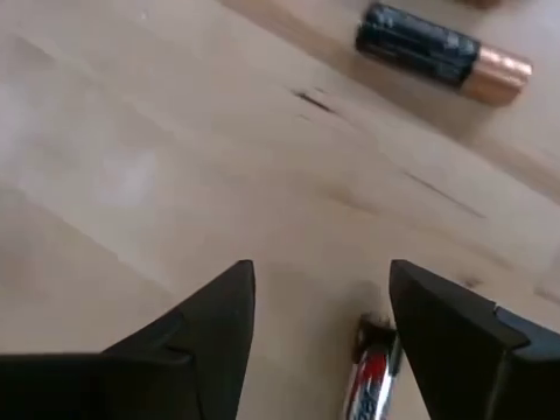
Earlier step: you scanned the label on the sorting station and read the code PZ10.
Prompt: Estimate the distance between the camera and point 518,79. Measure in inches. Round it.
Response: about 4 in

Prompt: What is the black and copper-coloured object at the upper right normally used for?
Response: It is normally used to power small electronic devices.

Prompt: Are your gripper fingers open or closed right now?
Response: open

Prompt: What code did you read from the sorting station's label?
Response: PZ10

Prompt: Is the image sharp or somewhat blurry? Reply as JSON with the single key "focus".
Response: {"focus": "somewhat blurry"}

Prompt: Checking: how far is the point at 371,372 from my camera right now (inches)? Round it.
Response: about 5 in

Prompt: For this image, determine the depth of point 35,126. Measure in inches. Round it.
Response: about 5 in

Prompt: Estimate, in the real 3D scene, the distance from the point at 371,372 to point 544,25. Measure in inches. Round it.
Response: about 5 in

